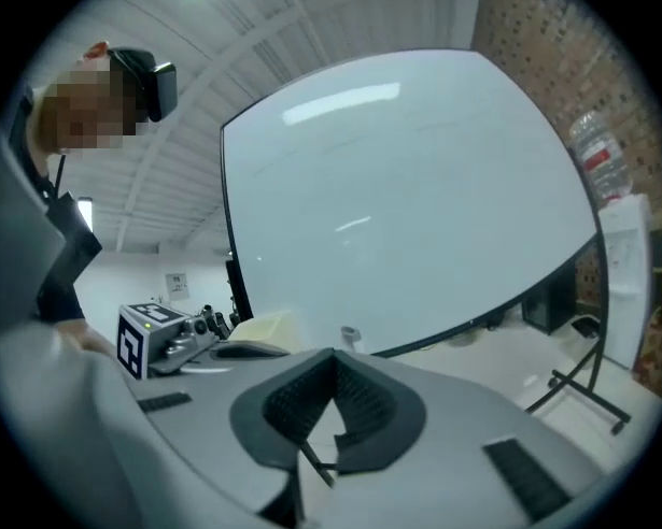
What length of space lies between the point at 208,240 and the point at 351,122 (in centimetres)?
397.8

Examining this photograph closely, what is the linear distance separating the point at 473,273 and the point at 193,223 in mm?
3787

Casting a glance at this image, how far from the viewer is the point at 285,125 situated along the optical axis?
355 millimetres

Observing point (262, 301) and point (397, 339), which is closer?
point (397, 339)

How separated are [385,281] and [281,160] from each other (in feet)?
1.211

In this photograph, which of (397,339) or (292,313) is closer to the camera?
(397,339)

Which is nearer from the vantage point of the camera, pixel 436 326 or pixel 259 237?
pixel 436 326

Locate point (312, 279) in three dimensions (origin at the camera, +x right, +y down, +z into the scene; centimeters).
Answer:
(-3.7, 2.9, 32.6)

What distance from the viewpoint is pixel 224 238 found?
10.912ft

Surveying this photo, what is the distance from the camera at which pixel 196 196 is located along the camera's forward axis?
1.962 m

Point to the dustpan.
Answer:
(265, 327)

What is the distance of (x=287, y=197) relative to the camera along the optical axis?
34.4 centimetres

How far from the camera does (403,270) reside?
0.287 metres

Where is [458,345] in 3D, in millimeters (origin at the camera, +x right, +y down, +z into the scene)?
(1176, 757, 1186)

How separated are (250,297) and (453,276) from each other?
1.439 ft

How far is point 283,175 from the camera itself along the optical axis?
13.72 inches

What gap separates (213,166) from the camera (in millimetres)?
1635

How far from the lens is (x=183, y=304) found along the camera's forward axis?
105.45 inches
